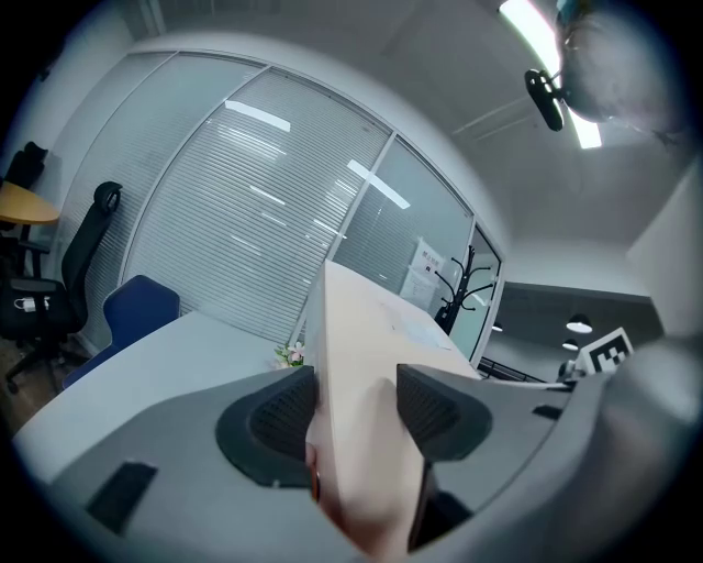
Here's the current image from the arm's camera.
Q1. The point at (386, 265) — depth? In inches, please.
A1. 39.8 inches

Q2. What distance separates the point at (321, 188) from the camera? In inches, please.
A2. 32.5 inches

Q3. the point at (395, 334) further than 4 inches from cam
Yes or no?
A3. yes

